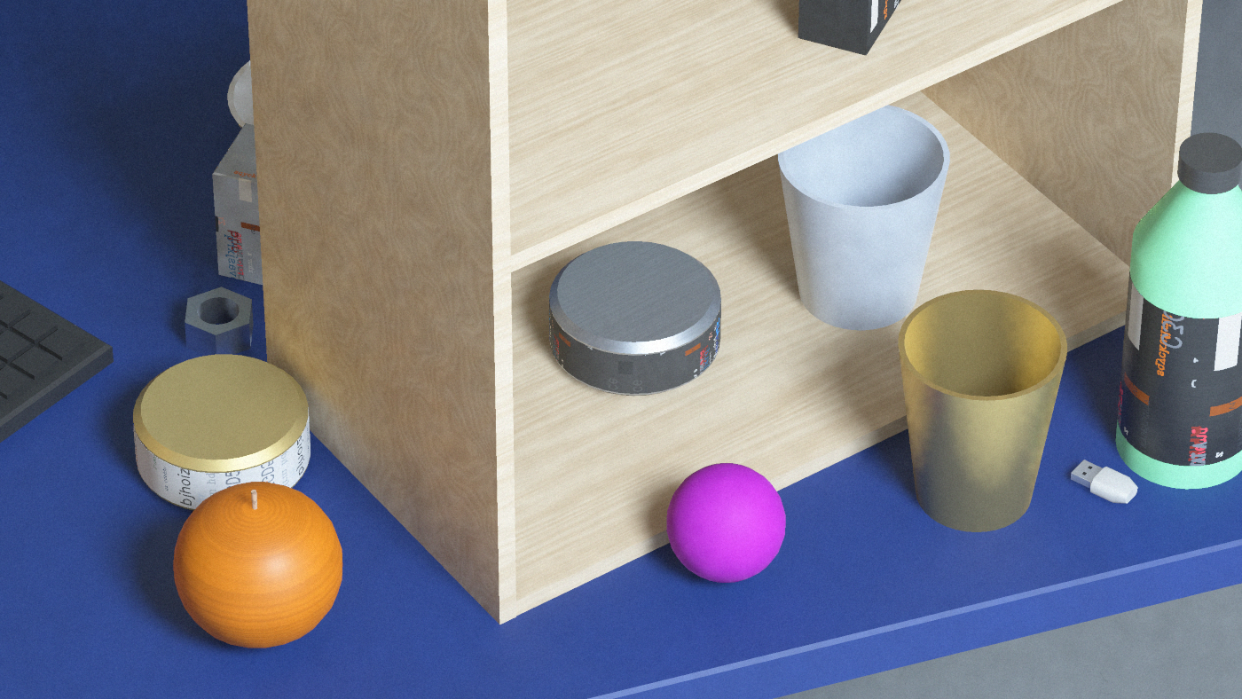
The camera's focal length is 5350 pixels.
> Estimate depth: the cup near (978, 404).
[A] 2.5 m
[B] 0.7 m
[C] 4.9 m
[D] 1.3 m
[A] 2.5 m
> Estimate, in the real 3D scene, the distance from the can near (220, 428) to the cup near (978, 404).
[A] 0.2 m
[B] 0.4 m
[B] 0.4 m
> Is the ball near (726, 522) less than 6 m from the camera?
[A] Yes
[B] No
[A] Yes
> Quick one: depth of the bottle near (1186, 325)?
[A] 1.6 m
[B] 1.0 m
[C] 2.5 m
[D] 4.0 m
[C] 2.5 m
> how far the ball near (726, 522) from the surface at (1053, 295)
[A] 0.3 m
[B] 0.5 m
[A] 0.3 m
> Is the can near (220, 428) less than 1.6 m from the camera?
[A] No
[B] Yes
[A] No
